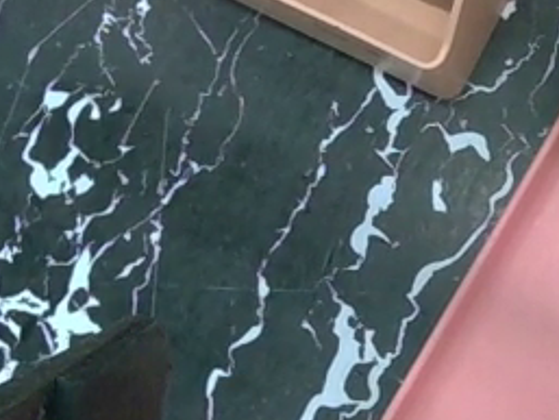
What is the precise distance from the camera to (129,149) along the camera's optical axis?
0.353 metres

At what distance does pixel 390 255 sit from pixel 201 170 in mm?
75

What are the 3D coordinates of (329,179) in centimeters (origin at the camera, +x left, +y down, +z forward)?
(-1.8, -1.0, 32.8)

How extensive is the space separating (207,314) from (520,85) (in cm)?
13.4

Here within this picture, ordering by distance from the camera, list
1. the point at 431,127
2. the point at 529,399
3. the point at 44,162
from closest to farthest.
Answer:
the point at 529,399
the point at 431,127
the point at 44,162

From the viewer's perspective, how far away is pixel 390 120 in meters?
0.324

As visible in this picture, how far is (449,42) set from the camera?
10.82 inches

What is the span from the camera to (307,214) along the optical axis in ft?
1.081

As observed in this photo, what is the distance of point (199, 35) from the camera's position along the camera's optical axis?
349 mm

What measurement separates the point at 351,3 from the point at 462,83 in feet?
0.164

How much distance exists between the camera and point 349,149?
1.074 feet

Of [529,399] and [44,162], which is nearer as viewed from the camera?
[529,399]

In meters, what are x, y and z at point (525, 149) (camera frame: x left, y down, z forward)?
(-0.083, -0.021, 0.308)

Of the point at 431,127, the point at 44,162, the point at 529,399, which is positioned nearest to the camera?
the point at 529,399

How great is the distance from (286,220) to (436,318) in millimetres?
62

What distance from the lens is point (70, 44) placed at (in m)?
0.365

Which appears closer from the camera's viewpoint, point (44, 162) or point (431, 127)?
point (431, 127)

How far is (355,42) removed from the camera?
0.973 ft

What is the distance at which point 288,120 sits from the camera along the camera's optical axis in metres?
0.335

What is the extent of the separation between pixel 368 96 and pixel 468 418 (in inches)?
4.51

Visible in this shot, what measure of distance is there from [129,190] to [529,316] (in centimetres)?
14.9

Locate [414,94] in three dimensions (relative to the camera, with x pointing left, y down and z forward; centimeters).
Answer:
(-4.7, -4.0, 32.2)
